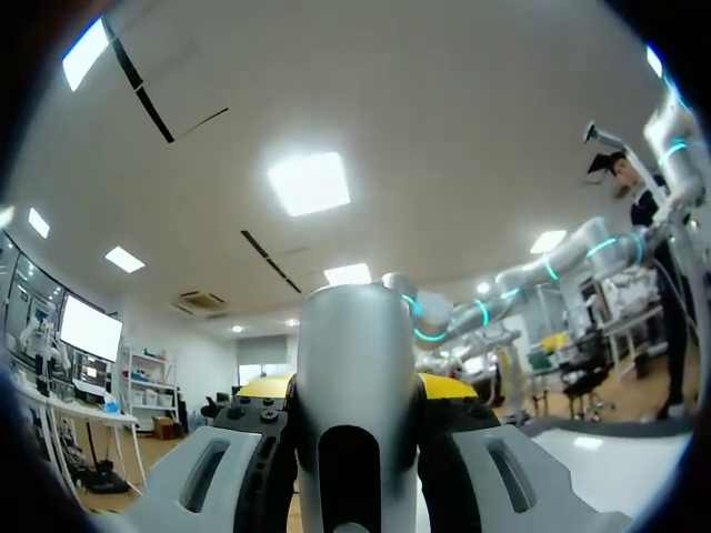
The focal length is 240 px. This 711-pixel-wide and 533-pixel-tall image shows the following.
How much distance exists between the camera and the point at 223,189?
174.9cm

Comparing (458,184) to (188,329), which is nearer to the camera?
(458,184)

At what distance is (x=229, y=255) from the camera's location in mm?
2603

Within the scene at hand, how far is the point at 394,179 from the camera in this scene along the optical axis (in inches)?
79.20

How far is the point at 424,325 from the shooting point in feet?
1.966

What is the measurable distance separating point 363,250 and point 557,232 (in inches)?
136.21

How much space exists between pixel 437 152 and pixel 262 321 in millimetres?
4248

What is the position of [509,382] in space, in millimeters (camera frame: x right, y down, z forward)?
(1423, 1035, 1762)

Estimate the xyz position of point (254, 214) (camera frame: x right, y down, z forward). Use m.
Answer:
(-1.054, -0.598, 2.120)

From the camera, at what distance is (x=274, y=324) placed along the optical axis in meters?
4.633

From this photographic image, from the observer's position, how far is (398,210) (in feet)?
7.873

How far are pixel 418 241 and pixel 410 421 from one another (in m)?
2.993

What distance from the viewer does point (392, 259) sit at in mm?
3251

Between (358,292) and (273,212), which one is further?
(273,212)

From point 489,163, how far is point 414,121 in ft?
3.036

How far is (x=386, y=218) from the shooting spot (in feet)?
8.177

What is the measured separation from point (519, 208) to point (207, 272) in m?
4.308

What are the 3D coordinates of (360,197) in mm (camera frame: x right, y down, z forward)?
(-6, -746, 2170)

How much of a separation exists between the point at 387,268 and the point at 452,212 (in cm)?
132.0

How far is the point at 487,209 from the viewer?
2467 millimetres

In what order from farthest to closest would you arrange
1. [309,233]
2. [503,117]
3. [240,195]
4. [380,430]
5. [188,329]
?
1. [188,329]
2. [309,233]
3. [240,195]
4. [503,117]
5. [380,430]

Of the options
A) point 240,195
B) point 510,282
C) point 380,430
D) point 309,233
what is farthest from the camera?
point 309,233
